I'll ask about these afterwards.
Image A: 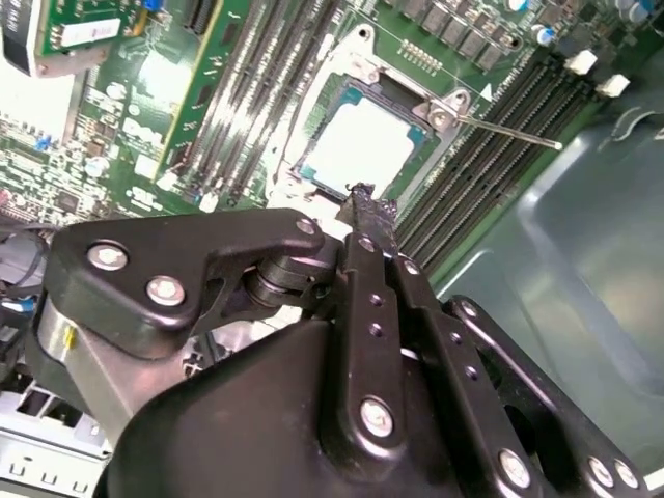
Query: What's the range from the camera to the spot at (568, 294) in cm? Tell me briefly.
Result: 17.5 cm.
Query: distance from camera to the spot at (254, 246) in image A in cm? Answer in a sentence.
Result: That's 9.7 cm.
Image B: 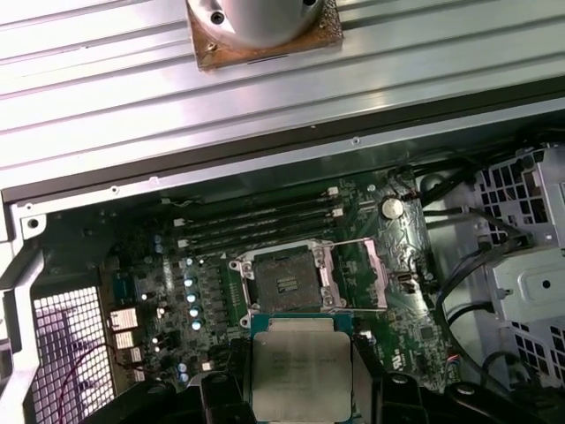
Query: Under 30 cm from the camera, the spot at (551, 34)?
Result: No
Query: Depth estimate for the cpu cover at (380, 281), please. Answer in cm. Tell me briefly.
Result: Somewhere near 33.5 cm.
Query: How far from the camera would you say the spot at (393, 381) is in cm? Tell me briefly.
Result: Estimated at 10.7 cm.
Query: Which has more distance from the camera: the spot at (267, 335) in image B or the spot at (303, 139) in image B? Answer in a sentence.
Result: The spot at (303, 139) in image B is further away.
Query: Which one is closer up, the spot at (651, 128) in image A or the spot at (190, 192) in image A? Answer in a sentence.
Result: That's the spot at (651, 128) in image A.
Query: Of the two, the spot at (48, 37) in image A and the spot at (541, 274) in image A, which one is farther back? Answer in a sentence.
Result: It would be the spot at (541, 274) in image A.
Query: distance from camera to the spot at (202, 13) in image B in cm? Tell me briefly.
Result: About 34.3 cm.
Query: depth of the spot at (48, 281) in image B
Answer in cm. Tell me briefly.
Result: Somewhere near 23.8 cm.
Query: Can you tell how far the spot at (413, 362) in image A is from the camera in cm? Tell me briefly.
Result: 9.3 cm or so.
